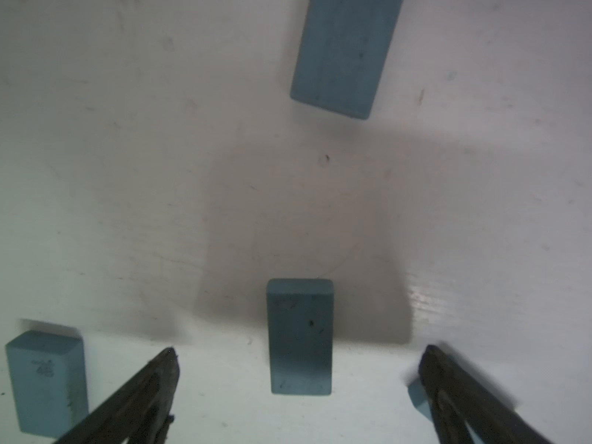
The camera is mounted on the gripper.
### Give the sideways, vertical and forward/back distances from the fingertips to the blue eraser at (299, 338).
Left 0.1 centimeters, up 0.8 centimeters, forward 0.3 centimeters.

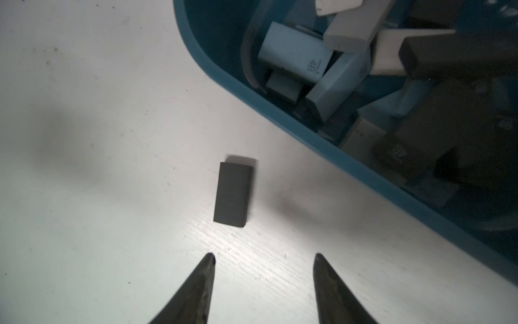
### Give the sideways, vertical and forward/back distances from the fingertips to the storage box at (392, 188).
Right 5.1 centimeters, up 4.7 centimeters, back 0.3 centimeters.

